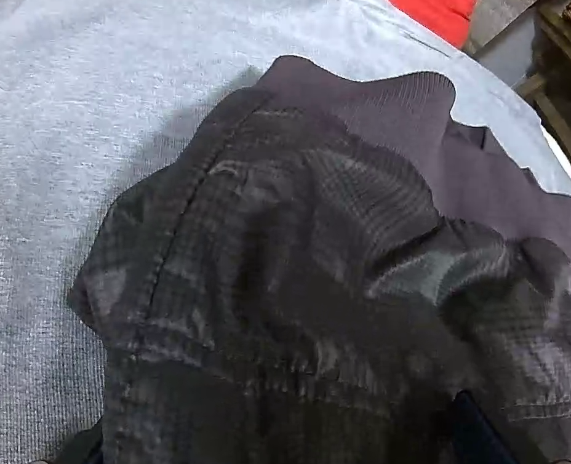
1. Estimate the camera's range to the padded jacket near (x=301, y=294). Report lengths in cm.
I'd estimate 10.5cm.
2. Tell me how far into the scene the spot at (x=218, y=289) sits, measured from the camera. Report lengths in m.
I'd estimate 0.095m.
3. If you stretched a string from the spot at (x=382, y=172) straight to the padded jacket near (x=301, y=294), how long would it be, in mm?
The distance is about 62mm.
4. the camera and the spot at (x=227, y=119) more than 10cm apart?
yes
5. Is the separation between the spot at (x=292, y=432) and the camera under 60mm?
no
